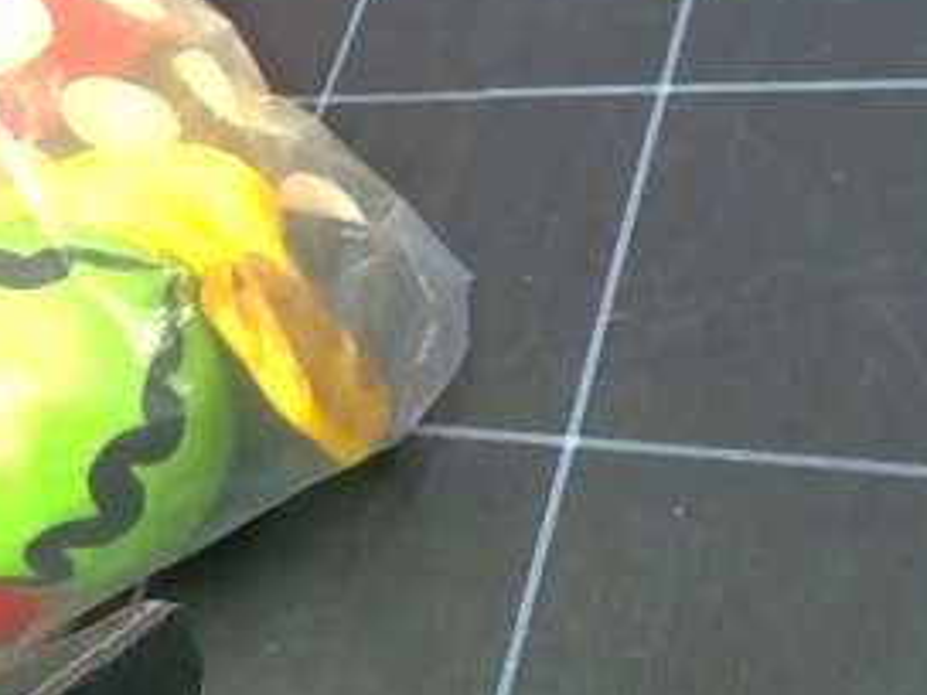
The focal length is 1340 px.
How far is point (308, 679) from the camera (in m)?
0.321
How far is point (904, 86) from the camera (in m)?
0.340
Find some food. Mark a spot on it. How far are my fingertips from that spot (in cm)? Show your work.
Where the fingertips would meet: pixel (566, 654), depth ≈ 14.9 cm
Food: pixel (28, 383), depth ≈ 26.1 cm
Ahead = object depth - fingertip depth = 26.1 - 14.9 = 11.2 cm
Right of the fingertips ≈ -10.7 cm
Down from the fingertips ≈ -3.9 cm
Distance = √(ahead² + right² + down²) = √(11.2² + (-10.7)² + (-3.9)²) = 16.0 cm
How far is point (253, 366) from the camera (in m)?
0.282
